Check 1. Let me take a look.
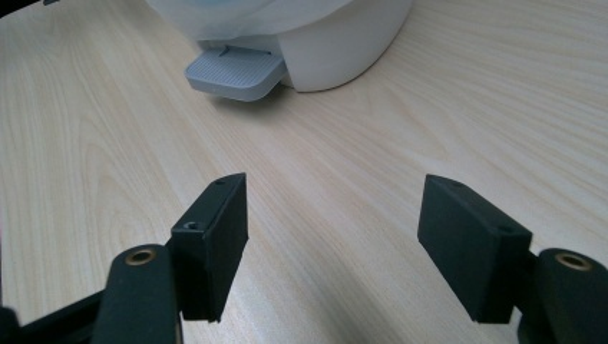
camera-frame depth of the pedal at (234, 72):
201 mm.
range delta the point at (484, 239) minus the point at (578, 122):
-96 mm.
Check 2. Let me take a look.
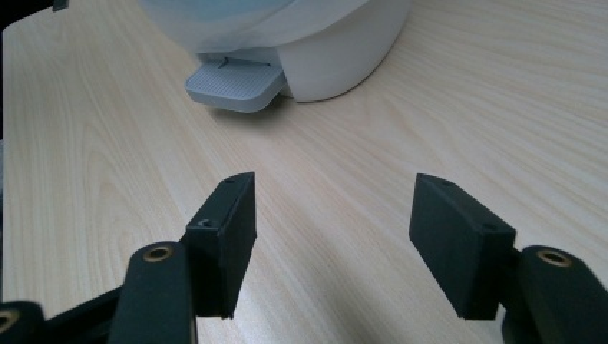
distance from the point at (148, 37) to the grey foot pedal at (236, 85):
204 mm.
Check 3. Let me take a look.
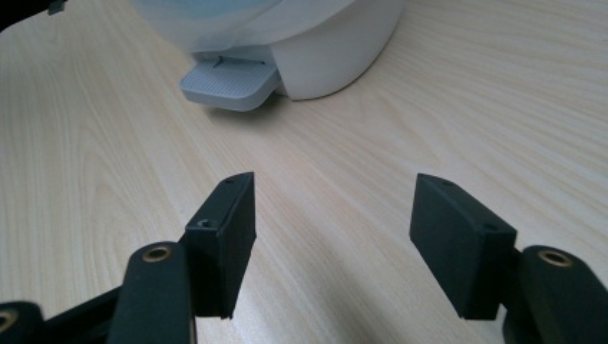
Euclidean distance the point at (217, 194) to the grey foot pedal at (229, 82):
137 mm.
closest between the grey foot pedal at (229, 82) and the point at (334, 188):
The point at (334, 188).
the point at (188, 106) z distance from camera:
246 mm.
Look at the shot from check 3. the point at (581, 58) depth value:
193 mm.
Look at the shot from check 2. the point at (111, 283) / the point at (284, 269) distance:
95 mm.
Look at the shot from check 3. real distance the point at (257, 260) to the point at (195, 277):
88 mm.
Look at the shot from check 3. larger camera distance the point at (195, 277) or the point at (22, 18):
The point at (22, 18).
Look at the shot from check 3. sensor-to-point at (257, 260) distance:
156 mm.
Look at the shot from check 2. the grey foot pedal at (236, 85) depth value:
202 mm.
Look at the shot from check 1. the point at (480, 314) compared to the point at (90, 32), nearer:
The point at (480, 314).
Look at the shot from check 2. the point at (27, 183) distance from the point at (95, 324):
234 mm.
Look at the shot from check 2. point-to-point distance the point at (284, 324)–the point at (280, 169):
87 mm.
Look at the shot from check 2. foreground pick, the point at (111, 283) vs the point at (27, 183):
The point at (111, 283).
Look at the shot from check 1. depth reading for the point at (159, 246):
69 mm.
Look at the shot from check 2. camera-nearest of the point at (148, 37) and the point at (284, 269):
The point at (284, 269).
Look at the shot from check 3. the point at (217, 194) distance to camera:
86 mm.
